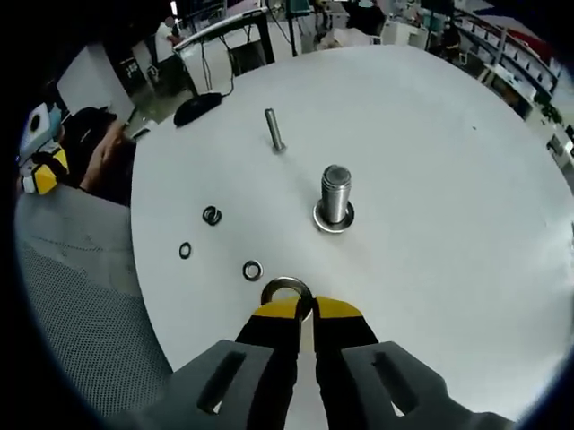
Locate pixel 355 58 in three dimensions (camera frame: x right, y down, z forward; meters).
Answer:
(0.155, -0.435, 0.379)

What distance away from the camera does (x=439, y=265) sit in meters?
0.14

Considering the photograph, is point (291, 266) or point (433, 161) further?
point (433, 161)

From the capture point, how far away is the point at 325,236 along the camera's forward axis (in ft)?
0.55

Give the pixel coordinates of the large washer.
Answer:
(286,289)

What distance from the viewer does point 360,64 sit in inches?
13.95

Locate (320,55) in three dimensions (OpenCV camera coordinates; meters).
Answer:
(0.059, -0.455, 0.401)

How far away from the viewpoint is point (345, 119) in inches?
9.46

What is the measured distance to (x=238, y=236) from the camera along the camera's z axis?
0.18 m

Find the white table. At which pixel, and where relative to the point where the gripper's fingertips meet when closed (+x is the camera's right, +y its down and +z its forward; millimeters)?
[448, 179], offset (174, -98, 52)

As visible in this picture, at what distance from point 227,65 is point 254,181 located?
6.425 feet

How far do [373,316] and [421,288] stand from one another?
0.167 feet

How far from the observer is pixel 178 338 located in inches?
5.26

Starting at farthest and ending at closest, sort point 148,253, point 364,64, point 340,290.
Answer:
1. point 364,64
2. point 148,253
3. point 340,290

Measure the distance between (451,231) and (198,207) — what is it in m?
0.28

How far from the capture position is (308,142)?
22.5cm

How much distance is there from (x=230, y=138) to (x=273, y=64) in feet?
1.10

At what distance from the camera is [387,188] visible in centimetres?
18.3

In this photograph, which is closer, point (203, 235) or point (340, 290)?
point (340, 290)
